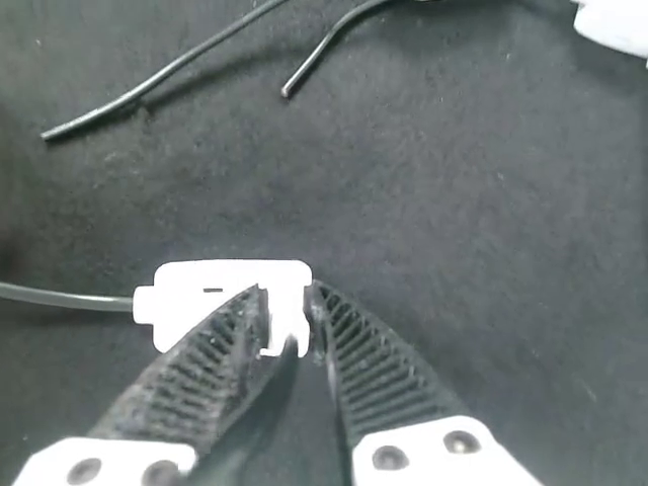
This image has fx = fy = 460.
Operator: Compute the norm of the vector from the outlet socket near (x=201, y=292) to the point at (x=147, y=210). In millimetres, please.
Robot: 41 mm
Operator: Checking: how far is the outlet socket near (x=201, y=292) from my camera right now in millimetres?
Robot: 138 mm
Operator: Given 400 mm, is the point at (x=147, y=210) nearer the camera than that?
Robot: yes
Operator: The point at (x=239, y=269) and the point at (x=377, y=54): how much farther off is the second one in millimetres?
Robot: 33 mm
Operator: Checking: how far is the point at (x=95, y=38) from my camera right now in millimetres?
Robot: 159 mm
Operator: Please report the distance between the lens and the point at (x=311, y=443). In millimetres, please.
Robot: 161 mm
